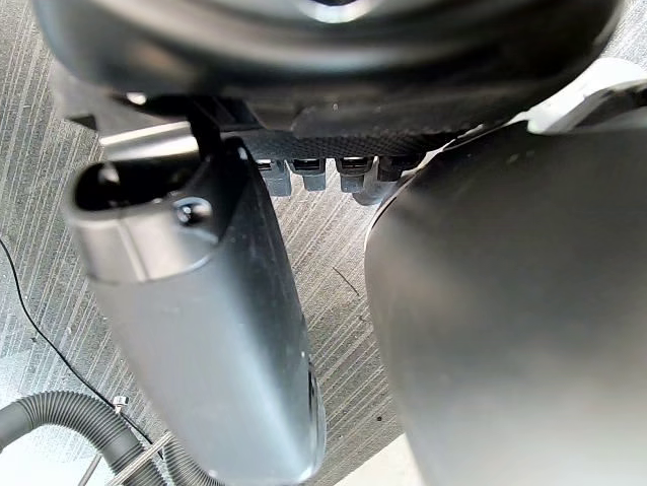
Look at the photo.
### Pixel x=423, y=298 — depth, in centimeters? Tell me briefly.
The distance from the camera to pixel x=423, y=298 is 12.2 cm.

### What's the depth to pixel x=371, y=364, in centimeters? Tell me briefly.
From the lens, pixel x=371, y=364 is about 75.8 cm away.

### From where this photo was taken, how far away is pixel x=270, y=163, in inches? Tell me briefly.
The distance from the camera to pixel x=270, y=163 is 4.1 in.

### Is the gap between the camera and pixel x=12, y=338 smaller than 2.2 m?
yes

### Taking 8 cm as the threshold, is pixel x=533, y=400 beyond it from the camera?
no

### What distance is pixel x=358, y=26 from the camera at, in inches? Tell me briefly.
Pixel x=358, y=26 has a depth from the camera of 1.6 in.

